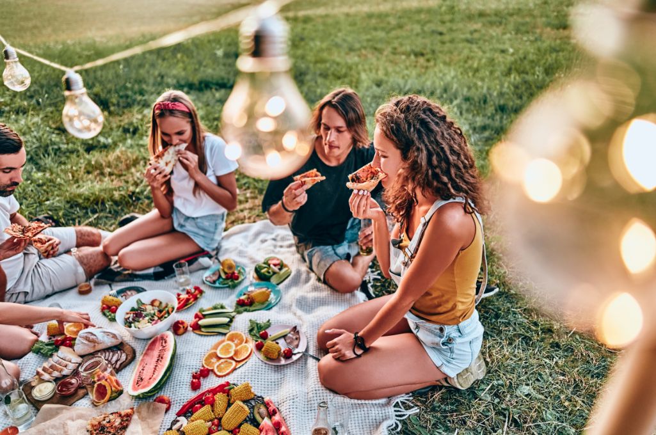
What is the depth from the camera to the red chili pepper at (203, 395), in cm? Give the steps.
Opposite edges: (176, 413), (230, 384)
True span across the line of sight ~ 40.5 cm
Span in the image = sqrt((230 - 176)**2 + (413 - 384)**2) = 61 px
Focal length ~ 450 px
Depth = focal length * true span / span in the image = 450 * 40.5 / 61 = 298.8 cm
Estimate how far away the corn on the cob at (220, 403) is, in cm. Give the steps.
Opposite edges: (222, 392), (218, 417)
True span across the line of sight ~ 15.9 cm
Span in the image = sqrt((222 - 218)**2 + (417 - 392)**2) = 25 px
Depth = focal length * true span / span in the image = 450 * 15.9 / 25 = 286.2 cm
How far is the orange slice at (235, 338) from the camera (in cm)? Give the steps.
Opposite edges: (225, 338), (246, 338)
True span across the line of sight ~ 16.1 cm
Span in the image = 246 - 225 = 21 px
Depth = focal length * true span / span in the image = 450 * 16.1 / 21 = 345.0 cm
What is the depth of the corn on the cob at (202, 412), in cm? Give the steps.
Opposite edges: (189, 420), (211, 407)
True span across the line of sight ~ 15.9 cm
Span in the image = sqrt((211 - 189)**2 + (420 - 407)**2) = 26 px
Depth = focal length * true span / span in the image = 450 * 15.9 / 26 = 275.2 cm
